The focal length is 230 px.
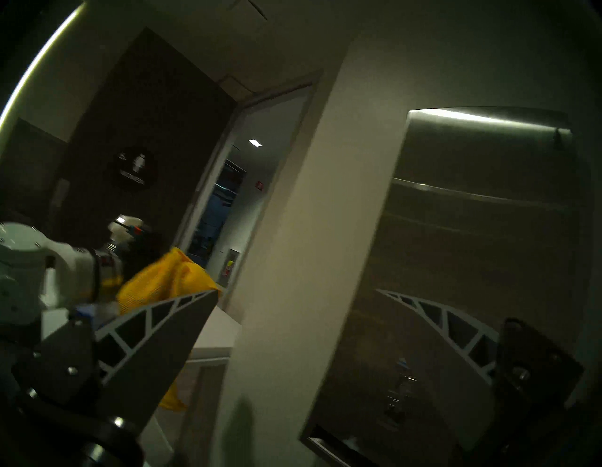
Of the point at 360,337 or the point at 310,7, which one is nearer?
the point at 360,337

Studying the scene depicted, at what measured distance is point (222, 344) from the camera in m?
0.632

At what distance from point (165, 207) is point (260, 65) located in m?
1.288

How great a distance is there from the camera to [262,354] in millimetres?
491

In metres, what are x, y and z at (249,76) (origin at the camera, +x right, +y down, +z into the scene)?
(-0.369, -1.193, 1.646)

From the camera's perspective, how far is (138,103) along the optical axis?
131.1 cm

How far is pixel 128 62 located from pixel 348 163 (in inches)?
64.73

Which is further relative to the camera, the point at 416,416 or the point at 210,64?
the point at 210,64

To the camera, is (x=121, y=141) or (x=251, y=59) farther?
(x=251, y=59)

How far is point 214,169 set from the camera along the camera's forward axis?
1.822 metres

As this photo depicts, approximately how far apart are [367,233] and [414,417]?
1.008ft

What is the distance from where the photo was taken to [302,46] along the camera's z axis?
1376 millimetres

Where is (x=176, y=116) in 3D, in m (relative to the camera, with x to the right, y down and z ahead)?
(-0.873, -0.827, 1.533)

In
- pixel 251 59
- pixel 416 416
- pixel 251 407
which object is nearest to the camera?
pixel 416 416

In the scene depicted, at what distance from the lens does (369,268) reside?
371 mm

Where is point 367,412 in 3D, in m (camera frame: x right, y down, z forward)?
(0.102, 0.262, 0.296)

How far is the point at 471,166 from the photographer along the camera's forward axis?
0.327 meters

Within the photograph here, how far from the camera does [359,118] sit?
1.835ft

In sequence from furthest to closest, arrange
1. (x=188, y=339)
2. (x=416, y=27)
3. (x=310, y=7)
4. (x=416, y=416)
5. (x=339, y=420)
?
(x=310, y=7) > (x=416, y=27) > (x=339, y=420) > (x=416, y=416) > (x=188, y=339)

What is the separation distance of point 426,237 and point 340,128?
1.268 feet

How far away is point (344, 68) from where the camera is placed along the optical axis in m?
0.671

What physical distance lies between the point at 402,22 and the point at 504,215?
715 mm

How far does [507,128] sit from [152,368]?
50.4cm
